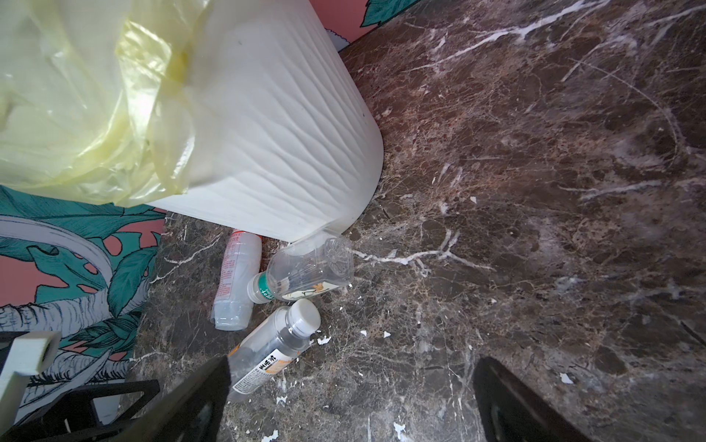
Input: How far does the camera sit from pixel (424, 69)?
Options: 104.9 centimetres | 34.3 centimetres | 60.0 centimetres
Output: 34.3 centimetres
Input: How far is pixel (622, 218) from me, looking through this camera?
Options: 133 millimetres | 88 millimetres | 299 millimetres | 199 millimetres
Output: 199 millimetres
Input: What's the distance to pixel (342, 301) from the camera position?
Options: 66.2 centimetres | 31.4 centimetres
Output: 31.4 centimetres
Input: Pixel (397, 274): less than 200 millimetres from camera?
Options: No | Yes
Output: No
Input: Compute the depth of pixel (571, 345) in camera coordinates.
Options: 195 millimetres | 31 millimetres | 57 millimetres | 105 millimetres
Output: 195 millimetres
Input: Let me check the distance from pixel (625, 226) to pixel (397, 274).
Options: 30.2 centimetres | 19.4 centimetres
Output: 19.4 centimetres
